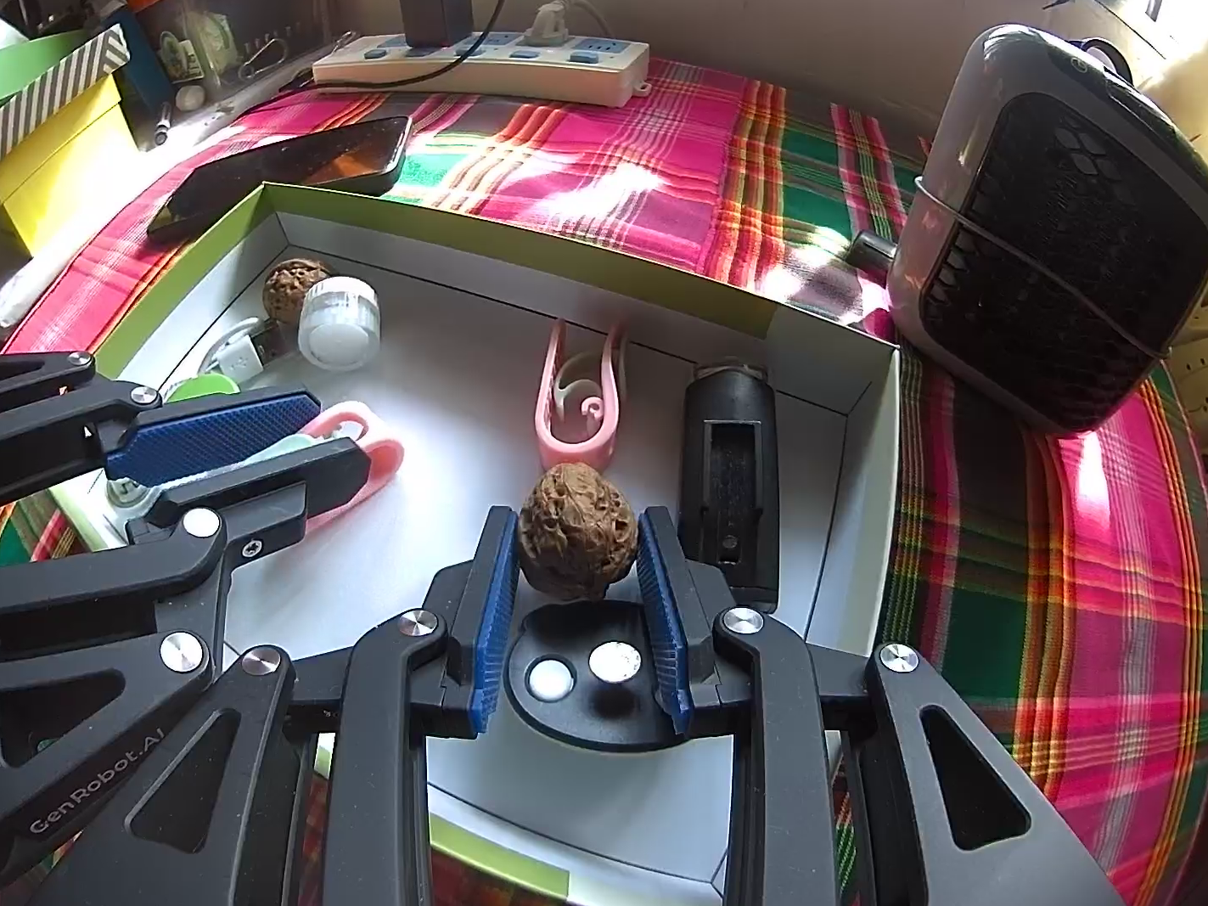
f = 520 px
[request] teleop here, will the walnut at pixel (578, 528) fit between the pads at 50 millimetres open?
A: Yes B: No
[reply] A: Yes
